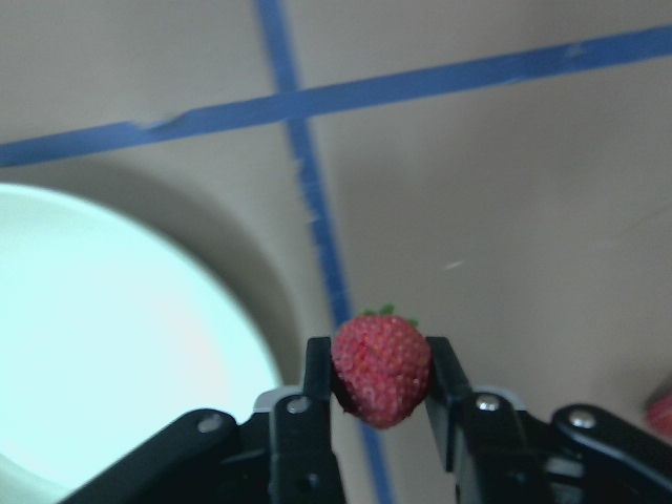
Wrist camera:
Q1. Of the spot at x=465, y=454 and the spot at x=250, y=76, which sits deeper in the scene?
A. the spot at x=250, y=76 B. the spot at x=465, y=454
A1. A

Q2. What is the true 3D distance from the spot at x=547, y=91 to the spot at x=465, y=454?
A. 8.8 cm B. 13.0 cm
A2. B

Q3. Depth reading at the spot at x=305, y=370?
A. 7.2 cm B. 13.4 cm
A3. B

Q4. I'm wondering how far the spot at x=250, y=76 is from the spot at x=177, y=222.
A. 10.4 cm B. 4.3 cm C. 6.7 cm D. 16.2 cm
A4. C

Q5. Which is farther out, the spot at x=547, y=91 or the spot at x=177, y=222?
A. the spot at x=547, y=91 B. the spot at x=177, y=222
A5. B

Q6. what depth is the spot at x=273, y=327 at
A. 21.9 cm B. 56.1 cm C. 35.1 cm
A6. A

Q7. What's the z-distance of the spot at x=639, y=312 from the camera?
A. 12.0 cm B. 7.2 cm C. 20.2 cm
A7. C

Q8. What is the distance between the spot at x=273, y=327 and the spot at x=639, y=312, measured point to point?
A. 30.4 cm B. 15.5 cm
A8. B

